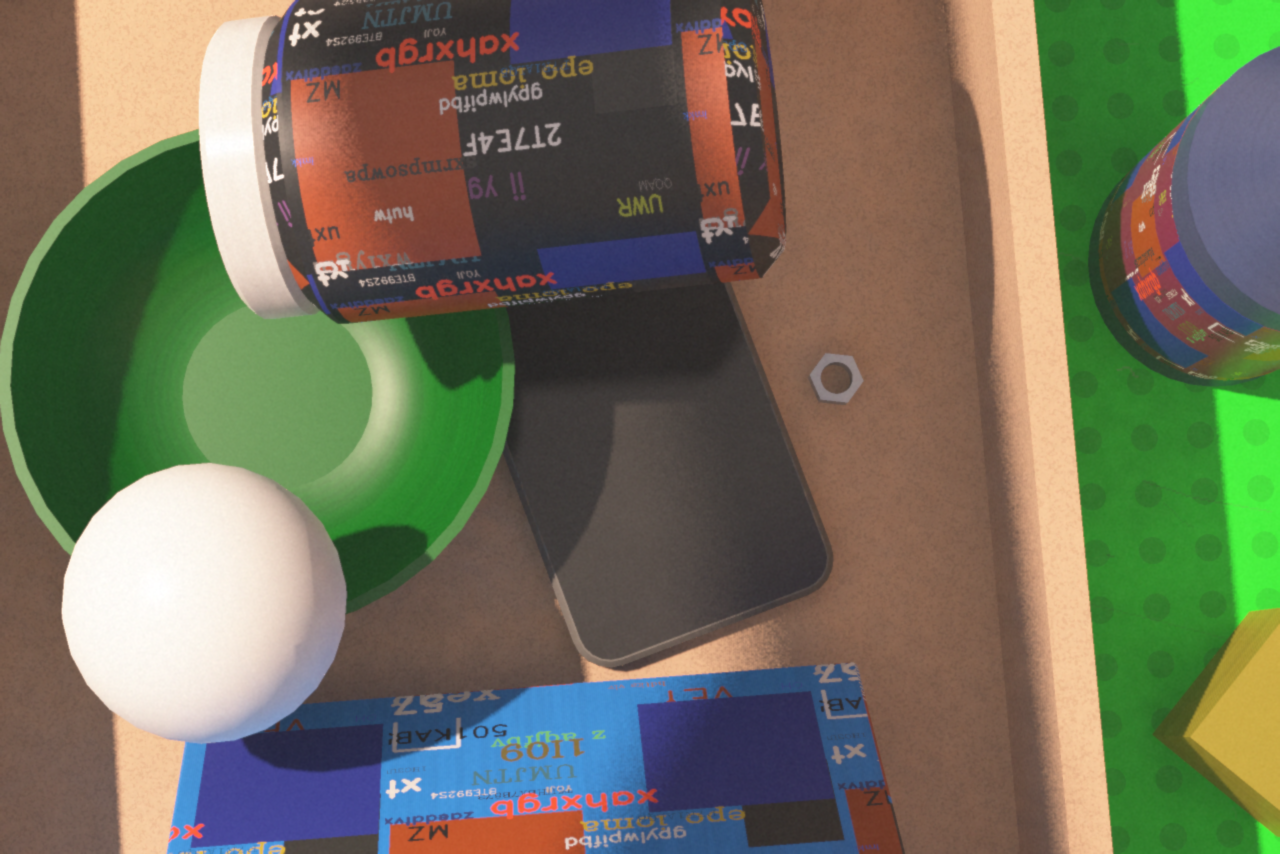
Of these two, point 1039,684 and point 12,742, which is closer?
point 1039,684

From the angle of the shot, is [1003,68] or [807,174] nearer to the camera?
[1003,68]

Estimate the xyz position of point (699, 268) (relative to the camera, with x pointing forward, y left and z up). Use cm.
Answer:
(58.9, -1.4, 3.7)

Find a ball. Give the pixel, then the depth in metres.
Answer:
(204,603), 0.576 metres

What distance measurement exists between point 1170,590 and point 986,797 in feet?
0.252

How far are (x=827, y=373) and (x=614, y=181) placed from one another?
14.8 centimetres

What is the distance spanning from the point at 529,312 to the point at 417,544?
7.5 cm

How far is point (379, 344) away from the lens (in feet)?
2.276

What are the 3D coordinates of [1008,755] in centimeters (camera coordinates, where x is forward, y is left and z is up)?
(69.1, -10.0, -8.9)

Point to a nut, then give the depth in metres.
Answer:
[840, 362], 0.694 metres

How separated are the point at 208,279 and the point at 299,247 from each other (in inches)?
4.56

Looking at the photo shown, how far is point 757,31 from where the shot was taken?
1.940 ft

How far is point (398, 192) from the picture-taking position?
576 mm

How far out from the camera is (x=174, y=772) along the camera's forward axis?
68.5 cm

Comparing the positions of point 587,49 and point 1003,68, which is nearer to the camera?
point 587,49

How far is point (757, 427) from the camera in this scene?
2.265 ft

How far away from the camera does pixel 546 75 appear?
22.42 inches

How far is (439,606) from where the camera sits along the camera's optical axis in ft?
2.268

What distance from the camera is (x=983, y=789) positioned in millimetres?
690
